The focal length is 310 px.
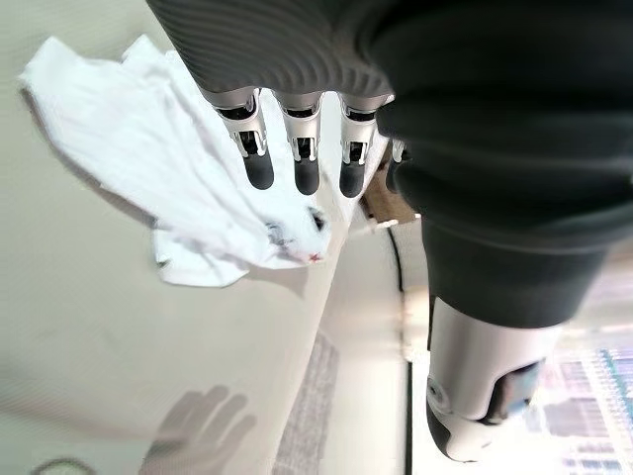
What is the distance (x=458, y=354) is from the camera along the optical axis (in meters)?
0.070

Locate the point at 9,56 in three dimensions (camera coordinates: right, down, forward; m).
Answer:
(-0.220, -0.137, 0.211)

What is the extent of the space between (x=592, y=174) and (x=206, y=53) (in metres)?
0.086

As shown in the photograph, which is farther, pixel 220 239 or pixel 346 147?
pixel 220 239

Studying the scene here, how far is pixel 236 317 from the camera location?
0.348m

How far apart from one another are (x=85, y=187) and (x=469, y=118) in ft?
0.941

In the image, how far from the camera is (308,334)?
47.8 cm

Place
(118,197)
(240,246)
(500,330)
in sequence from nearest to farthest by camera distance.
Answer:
(500,330) < (118,197) < (240,246)

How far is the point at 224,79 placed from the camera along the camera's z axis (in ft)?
0.294

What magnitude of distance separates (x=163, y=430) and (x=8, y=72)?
0.312 meters

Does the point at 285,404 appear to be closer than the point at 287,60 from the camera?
No

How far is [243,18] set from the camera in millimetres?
66

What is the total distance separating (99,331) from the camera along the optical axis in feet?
0.810

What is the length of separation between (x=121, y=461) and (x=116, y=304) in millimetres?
159

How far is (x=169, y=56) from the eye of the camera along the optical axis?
315 millimetres

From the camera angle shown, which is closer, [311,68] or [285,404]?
[311,68]

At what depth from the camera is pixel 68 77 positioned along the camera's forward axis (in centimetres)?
23.3

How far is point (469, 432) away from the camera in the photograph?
79mm

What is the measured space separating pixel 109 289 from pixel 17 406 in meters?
0.117

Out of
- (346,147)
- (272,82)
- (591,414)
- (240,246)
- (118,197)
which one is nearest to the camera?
(272,82)

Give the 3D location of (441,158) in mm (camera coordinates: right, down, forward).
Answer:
(21, -17, 56)

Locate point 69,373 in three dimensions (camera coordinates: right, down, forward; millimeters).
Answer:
(-202, 93, 245)

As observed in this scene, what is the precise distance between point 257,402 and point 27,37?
0.389m
